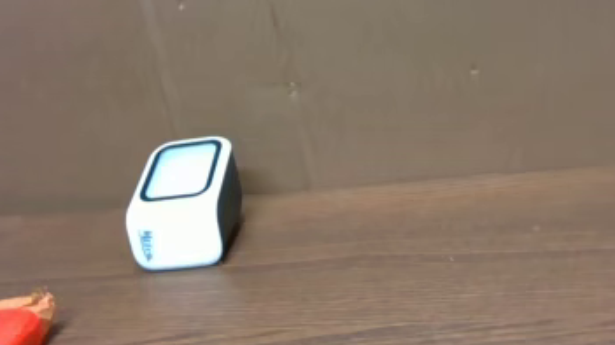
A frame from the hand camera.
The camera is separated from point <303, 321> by 42.9 centimeters.
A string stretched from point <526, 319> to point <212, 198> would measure 29.4 centimeters.
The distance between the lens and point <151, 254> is 54.5 centimeters.
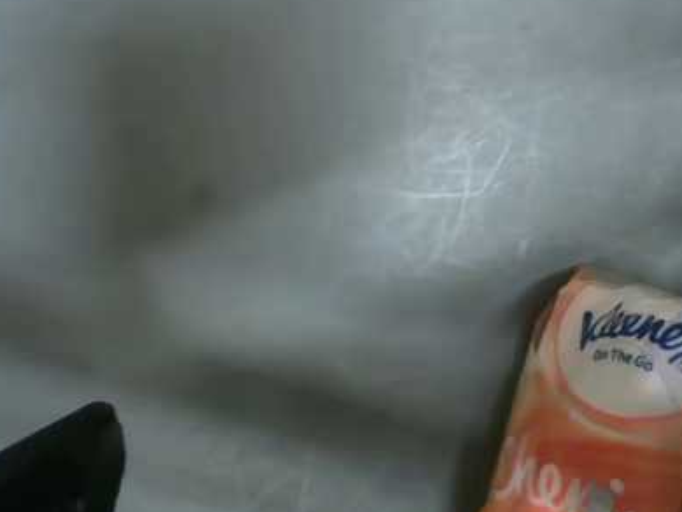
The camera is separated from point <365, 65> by 11.1 centimeters.
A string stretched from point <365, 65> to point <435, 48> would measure 1.4 centimeters.
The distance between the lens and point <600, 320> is 9.5 centimeters.
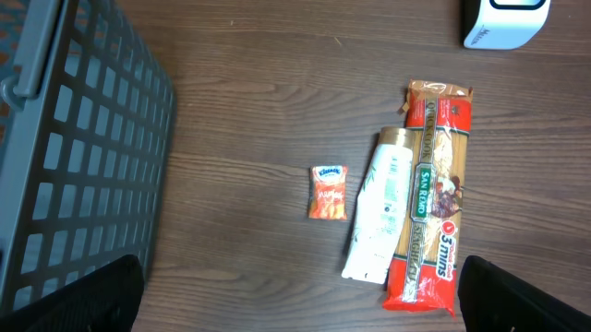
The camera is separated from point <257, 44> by 47.3 centimeters.
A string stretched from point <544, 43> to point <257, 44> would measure 44.0 centimeters.
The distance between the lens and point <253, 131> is 45.4 centimeters.
